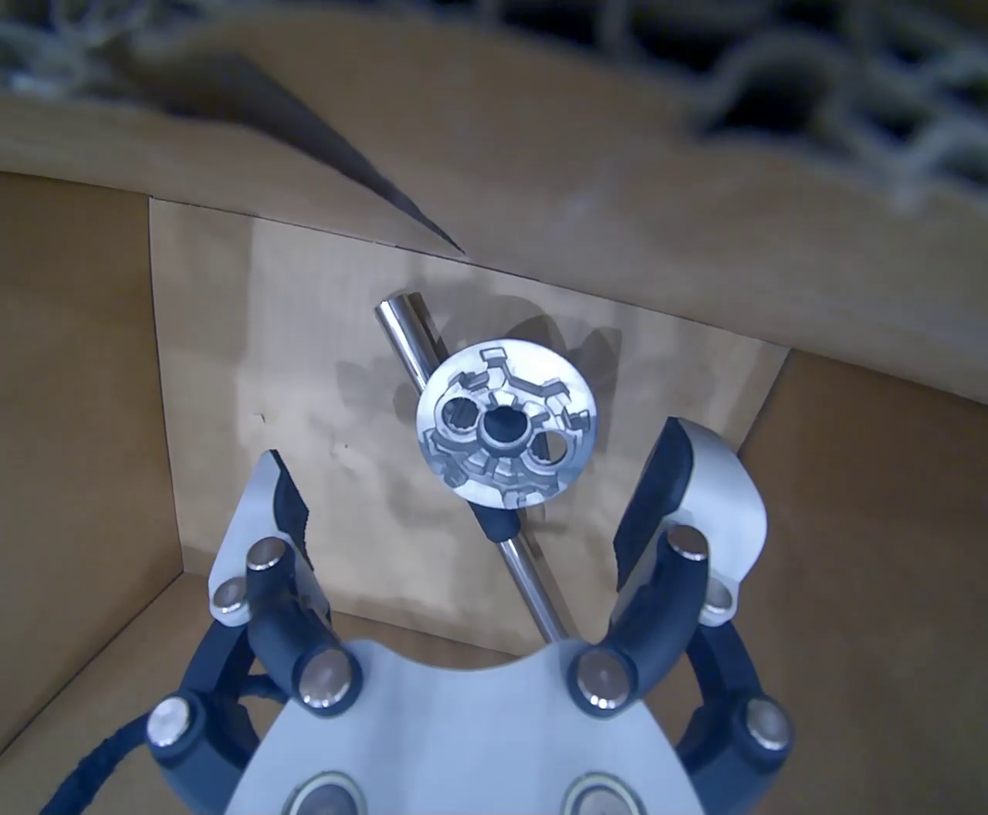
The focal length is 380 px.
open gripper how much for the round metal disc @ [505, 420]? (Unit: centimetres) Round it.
6 cm.
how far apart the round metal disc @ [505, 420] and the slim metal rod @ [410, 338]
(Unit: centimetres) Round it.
6 cm.
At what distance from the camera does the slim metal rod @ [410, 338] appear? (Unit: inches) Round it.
6 in.
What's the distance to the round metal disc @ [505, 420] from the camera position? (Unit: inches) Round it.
5 in.
